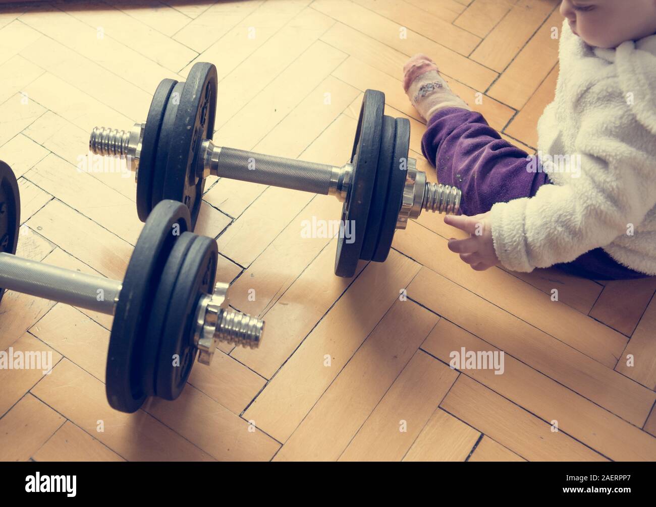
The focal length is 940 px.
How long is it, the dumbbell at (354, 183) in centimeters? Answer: 35.4
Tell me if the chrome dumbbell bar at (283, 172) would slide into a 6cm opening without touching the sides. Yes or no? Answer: yes
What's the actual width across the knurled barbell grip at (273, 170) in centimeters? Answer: 2.8
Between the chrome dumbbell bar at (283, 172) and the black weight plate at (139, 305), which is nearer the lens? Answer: black weight plate
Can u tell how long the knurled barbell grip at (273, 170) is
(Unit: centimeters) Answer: 12.8
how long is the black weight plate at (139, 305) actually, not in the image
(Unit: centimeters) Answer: 17.8
